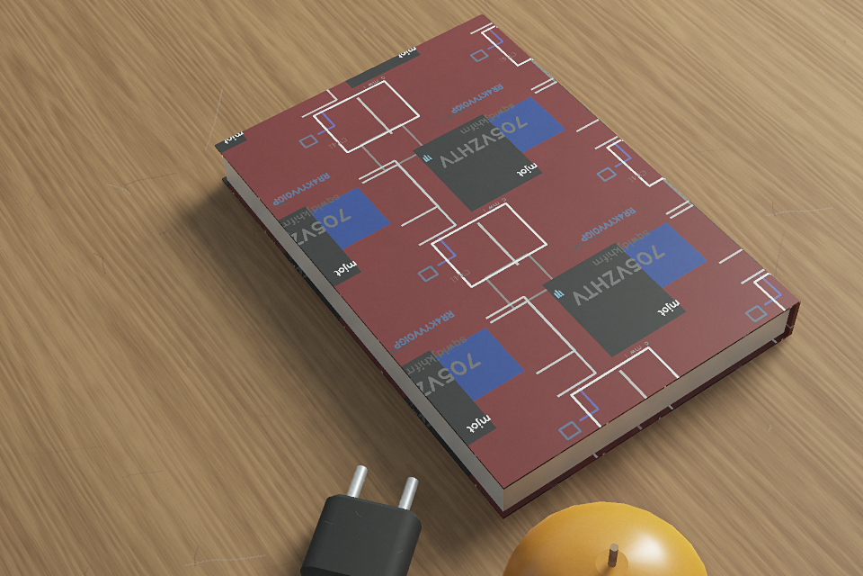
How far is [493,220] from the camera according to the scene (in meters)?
0.56

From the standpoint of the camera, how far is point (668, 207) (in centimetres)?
56.3

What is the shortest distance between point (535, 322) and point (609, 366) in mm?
33

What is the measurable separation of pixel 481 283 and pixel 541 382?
5.1 cm

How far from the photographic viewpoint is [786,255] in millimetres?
574

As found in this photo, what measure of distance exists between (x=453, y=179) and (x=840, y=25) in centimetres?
21.3

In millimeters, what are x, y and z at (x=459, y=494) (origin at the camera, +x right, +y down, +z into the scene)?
(10, 74, 510)

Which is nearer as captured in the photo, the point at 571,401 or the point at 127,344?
the point at 571,401

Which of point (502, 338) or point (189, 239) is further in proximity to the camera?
point (189, 239)

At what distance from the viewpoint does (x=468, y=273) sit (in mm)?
546

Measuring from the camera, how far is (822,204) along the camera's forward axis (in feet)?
1.94

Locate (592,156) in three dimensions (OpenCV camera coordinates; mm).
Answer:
(66, -54, 582)

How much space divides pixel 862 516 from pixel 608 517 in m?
0.12

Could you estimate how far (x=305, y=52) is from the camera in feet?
2.16

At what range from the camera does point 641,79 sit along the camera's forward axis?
640 millimetres

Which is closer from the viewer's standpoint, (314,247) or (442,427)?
(442,427)

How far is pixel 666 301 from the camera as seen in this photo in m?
0.53
